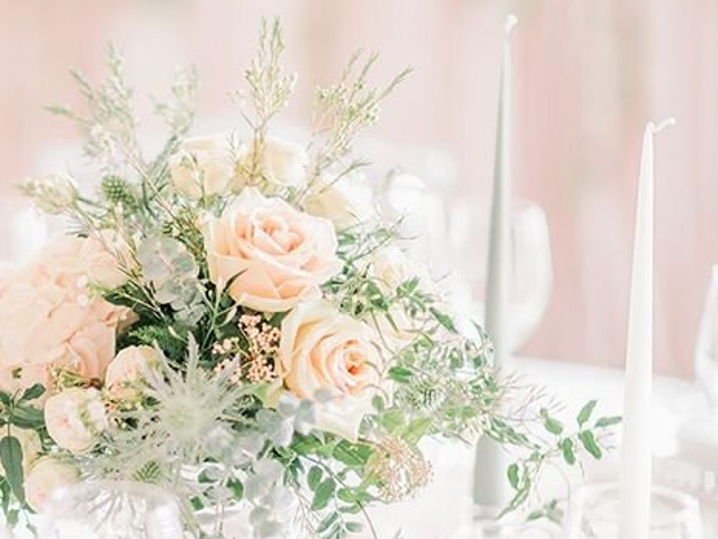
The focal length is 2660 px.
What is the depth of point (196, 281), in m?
1.47
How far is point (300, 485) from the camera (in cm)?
150.6
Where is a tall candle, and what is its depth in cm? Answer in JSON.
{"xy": [635, 425], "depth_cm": 143.9}
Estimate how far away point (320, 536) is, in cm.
151.6
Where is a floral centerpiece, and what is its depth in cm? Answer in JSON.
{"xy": [226, 355], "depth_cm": 148.4}
